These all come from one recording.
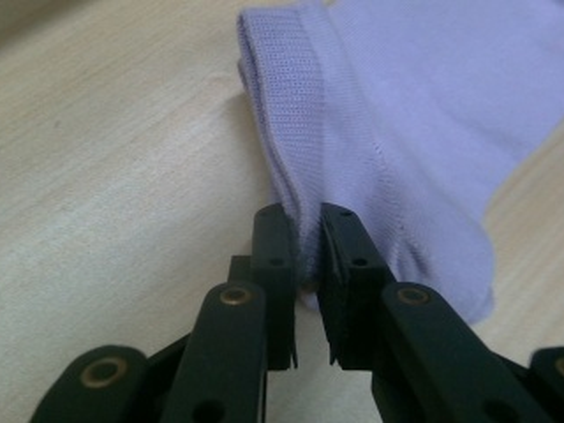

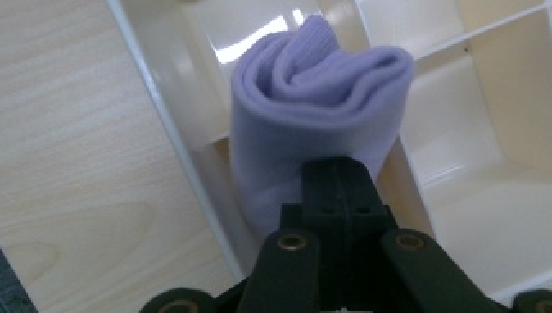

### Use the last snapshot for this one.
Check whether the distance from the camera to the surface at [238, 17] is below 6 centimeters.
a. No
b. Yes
a

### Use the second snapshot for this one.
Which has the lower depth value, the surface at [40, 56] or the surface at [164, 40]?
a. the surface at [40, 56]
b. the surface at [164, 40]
b

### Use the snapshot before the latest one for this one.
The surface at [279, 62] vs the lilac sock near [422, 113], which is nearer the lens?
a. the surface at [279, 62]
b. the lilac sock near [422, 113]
a

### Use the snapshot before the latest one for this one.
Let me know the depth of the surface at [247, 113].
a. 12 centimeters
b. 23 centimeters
a

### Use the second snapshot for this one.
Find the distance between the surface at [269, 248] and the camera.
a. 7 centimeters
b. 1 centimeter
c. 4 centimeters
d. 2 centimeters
a

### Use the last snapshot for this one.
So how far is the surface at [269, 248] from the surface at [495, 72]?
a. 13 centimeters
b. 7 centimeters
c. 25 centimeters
a

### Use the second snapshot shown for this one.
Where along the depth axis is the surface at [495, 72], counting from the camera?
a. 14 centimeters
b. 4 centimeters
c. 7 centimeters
a

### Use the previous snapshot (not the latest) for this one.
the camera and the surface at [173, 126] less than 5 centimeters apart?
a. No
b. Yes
a

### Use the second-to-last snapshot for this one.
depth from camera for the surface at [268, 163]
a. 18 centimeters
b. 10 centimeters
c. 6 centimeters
b

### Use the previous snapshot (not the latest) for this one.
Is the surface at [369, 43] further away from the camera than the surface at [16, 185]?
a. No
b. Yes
b

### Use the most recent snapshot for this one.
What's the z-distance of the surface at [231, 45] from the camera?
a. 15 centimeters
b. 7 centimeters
a

